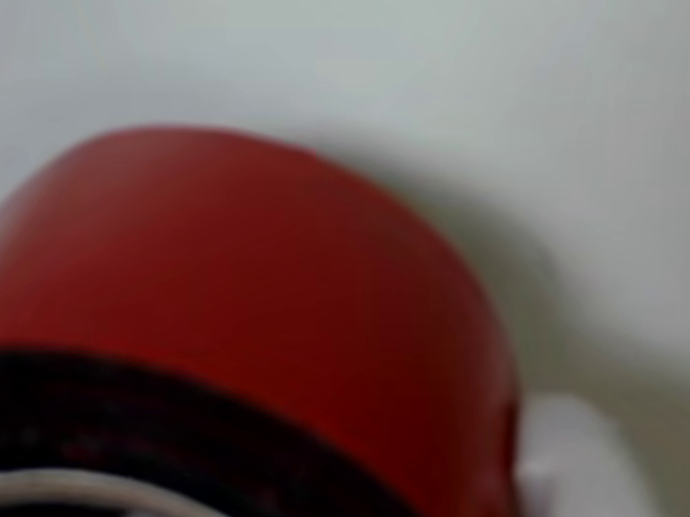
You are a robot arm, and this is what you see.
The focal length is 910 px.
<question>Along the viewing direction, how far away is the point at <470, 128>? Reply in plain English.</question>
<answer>The depth of the point at <470, 128> is 141 millimeters.</answer>
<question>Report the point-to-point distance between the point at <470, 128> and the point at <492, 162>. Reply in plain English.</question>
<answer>Between the point at <470, 128> and the point at <492, 162>, the distance is 6 millimeters.</answer>
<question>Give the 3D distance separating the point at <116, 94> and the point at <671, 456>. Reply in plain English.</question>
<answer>Going straight from the point at <116, 94> to the point at <671, 456> covers 117 millimeters.</answer>
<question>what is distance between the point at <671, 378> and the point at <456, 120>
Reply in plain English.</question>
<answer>The vector from the point at <671, 378> to the point at <456, 120> has a length of 59 millimeters.</answer>
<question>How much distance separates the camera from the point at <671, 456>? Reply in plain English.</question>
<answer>Along the camera's viewing axis, the point at <671, 456> is 155 millimeters out.</answer>
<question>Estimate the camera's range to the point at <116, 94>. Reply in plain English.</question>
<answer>The picture puts the point at <116, 94> at a depth of 146 millimeters.</answer>
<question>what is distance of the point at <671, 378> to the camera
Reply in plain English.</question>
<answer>The depth of the point at <671, 378> is 150 millimeters.</answer>
